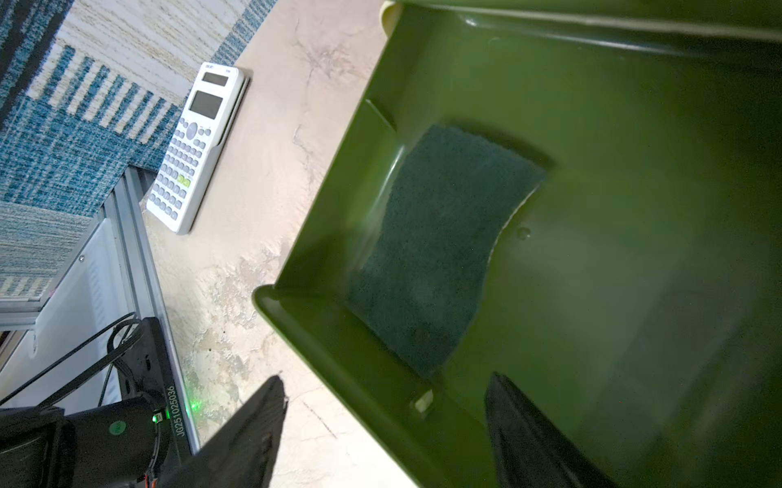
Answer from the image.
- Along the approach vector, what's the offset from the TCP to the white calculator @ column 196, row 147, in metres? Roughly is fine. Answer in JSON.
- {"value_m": 0.23}
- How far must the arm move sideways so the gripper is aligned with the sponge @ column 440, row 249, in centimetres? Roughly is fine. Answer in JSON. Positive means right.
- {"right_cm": 3}
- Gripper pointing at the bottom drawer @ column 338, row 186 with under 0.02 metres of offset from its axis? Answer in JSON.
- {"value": false}
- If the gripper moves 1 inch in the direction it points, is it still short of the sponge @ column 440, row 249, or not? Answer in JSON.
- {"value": true}
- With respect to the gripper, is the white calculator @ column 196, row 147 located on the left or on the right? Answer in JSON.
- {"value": "left"}
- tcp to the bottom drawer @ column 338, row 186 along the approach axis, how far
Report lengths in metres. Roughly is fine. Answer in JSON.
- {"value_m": 0.10}
